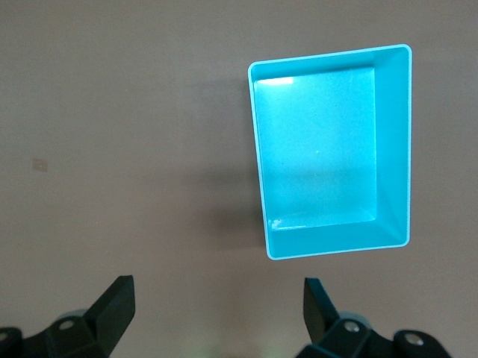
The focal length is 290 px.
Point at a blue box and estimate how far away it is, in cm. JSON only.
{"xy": [332, 112], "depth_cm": 53.3}
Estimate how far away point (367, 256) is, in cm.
59.3
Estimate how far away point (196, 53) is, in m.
0.515
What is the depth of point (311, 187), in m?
0.563
